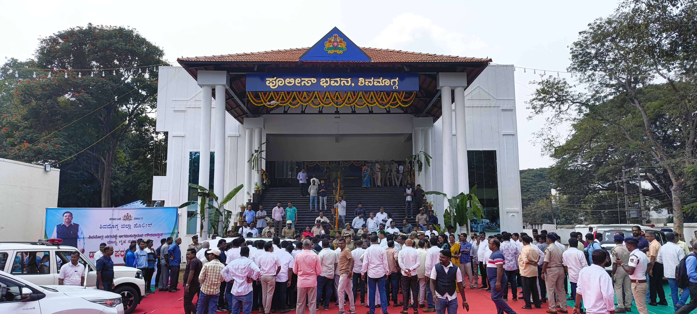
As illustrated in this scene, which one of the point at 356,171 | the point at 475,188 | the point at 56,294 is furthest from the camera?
the point at 356,171

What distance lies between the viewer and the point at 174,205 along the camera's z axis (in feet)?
76.7

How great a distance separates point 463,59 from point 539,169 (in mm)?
56006

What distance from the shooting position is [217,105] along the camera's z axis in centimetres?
1664

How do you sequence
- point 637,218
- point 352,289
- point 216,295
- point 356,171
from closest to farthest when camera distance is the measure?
point 216,295
point 352,289
point 356,171
point 637,218

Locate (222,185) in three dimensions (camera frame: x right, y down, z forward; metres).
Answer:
(-4.44, 1.00, 16.33)

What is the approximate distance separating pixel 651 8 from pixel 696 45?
149 centimetres

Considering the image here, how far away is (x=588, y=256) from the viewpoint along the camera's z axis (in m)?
9.39

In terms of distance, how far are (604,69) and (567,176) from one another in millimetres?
9844

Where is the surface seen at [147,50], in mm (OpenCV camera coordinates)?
(-14208, -7524, 32750)

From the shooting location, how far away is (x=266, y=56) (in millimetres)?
16953

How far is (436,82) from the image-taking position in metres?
18.5

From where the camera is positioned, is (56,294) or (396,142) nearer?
(56,294)

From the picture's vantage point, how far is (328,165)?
1129 inches

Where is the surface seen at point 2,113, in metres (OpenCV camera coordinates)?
(-23.93, -3.04, 32.06)

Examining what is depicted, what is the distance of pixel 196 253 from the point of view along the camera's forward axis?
8.41 m

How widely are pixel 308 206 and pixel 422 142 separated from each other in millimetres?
6481

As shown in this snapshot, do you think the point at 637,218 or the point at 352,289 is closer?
the point at 352,289

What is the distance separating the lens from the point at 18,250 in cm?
754

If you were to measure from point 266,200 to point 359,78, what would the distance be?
8.15 meters

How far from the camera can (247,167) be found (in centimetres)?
2189

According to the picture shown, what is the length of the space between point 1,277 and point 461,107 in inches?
583

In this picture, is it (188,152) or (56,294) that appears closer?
(56,294)
